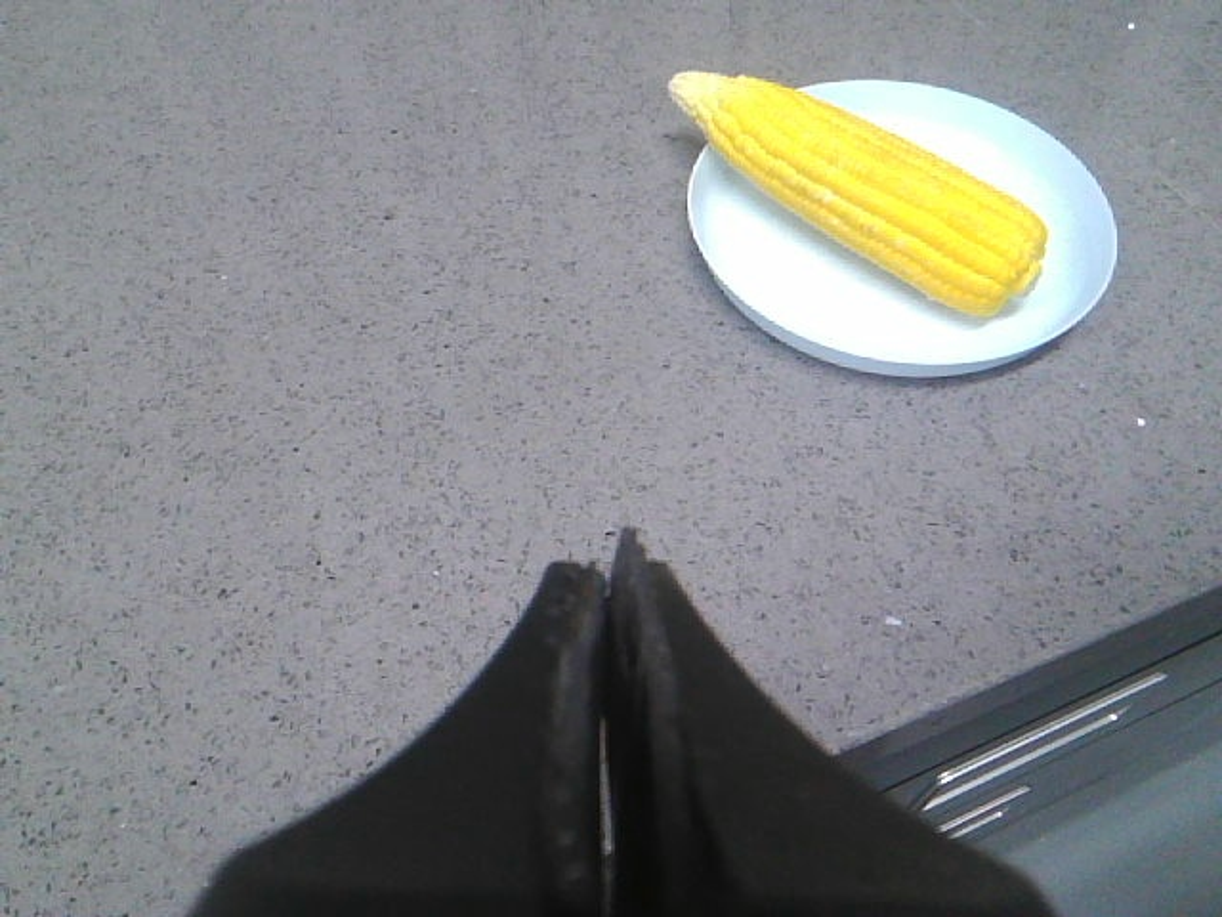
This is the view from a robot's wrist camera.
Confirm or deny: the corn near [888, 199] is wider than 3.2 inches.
nope
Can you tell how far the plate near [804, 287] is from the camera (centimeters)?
Roughly 40.7 centimeters from the viewpoint.
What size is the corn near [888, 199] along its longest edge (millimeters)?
Roughly 184 millimeters at its longest.
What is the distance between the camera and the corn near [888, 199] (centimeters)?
It's about 38.0 centimeters away.
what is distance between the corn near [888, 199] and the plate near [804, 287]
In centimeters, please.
Close to 5.0 centimeters.
